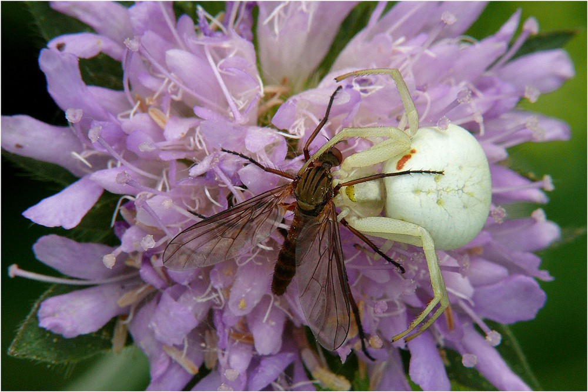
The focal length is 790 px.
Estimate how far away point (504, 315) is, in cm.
3.8
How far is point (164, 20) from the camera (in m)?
0.036
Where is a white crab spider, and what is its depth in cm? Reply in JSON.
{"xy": [417, 193], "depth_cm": 3.3}
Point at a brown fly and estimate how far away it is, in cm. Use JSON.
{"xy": [299, 244], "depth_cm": 3.3}
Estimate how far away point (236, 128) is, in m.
0.034
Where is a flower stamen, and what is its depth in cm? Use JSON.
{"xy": [69, 281], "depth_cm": 3.6}
